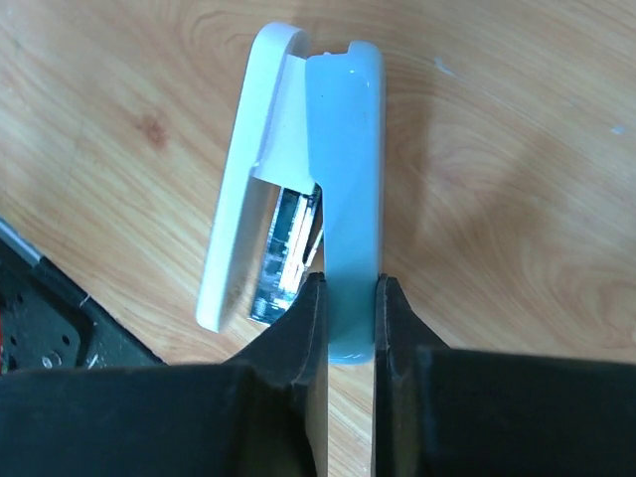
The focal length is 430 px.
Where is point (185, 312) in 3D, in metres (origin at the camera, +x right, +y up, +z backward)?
(-0.066, -0.037, -0.218)

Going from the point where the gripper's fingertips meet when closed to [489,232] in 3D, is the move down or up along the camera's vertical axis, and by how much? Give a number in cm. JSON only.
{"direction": "up", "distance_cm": 1.9}

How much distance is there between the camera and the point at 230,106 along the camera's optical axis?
168 millimetres

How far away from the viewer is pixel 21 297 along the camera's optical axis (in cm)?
26.8

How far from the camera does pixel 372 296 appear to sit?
0.437ft

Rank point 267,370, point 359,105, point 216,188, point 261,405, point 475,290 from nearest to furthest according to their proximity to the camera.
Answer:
1. point 261,405
2. point 267,370
3. point 359,105
4. point 475,290
5. point 216,188

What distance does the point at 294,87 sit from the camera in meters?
0.121

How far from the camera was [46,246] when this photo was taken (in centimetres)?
25.7

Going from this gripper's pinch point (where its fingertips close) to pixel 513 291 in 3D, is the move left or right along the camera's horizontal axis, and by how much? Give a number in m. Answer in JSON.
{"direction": "right", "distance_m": 0.060}

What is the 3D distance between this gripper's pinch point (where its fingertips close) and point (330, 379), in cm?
5.9

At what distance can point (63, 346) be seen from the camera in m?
0.261

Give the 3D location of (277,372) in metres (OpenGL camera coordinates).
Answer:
(-0.007, -0.023, -0.073)

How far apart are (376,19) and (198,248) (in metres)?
0.124

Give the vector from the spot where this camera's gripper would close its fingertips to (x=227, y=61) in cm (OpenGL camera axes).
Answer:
(-3.9, 8.4, -1.2)

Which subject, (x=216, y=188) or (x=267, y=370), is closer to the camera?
(x=267, y=370)

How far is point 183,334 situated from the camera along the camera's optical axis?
22.4 centimetres

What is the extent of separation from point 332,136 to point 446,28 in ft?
0.157

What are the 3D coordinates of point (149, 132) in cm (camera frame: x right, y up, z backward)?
(-7.3, 4.6, -19.1)

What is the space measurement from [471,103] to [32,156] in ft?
0.741

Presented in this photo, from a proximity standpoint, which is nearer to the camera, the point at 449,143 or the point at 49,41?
the point at 449,143

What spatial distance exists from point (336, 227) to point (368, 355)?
4.4cm

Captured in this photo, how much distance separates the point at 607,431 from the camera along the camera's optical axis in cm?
2.9

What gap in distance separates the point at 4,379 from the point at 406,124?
0.410 ft

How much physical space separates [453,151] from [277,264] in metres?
0.068

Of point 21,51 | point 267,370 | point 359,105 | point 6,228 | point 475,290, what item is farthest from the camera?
point 6,228

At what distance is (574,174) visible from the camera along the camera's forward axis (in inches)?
4.67

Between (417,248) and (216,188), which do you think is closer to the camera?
(417,248)
